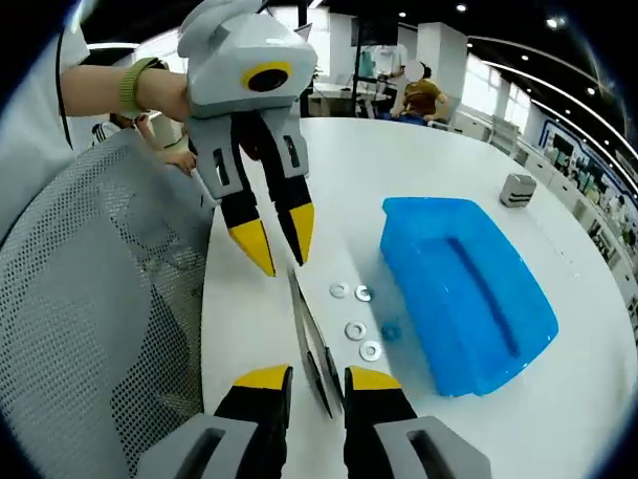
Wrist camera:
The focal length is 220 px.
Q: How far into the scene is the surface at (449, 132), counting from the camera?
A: Approximately 720 mm.
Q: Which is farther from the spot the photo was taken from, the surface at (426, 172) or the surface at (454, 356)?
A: The surface at (426, 172).
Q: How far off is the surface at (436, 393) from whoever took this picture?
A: Approximately 111 mm.
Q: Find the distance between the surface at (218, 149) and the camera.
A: Approximately 126 mm.
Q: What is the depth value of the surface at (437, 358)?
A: Approximately 117 mm.
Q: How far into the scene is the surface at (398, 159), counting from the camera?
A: Approximately 393 mm.
